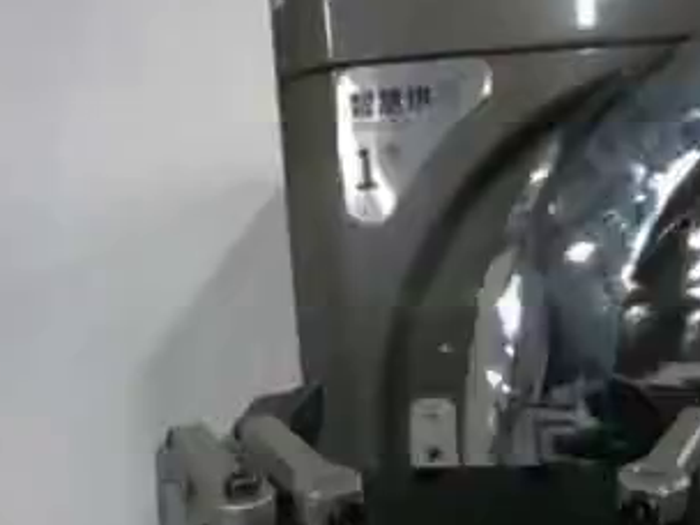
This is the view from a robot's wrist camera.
Question: distance from camera to the surface at (61,491)? Answer in m.
Answer: 1.34 metres

Question: Is the surface at (10,261) nearer to the point the photo was taken from than the surface at (447,21)? (Y/N)
Answer: N

Question: Which is farther away in this picture, the surface at (206,155) or the surface at (307,328)?
Answer: The surface at (206,155)

Question: Work out how far the surface at (67,88) is from the camera's viewpoint. Answer in m.
Answer: 1.43 metres

Question: Give the depth of the surface at (123,148) relative to the camera. Answer in m.
Answer: 1.41 metres

Question: Any idea how far the surface at (61,491) is from the surface at (67,88)? Answer in m.
Answer: 0.70 metres

Question: How far from the surface at (307,328) is the surface at (10,261)? Answer in m.
Answer: 0.94 metres

